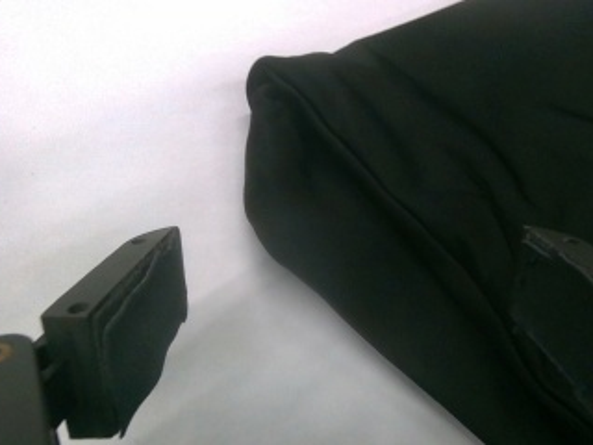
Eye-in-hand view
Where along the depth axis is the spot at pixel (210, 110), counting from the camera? 6.2 inches from the camera.
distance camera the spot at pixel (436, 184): 5.6 inches, roughly.
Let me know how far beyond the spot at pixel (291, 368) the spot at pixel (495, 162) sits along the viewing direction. It's 1.3 inches farther away.
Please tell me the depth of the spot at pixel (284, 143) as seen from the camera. Estimated at 5.5 inches.
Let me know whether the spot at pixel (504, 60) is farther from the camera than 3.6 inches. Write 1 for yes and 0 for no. 1
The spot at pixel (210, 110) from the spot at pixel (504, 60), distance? Straight line: 5.3 inches.
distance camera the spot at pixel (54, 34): It's 6.4 inches away.
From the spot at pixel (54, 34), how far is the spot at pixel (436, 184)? Close to 6.4 inches.
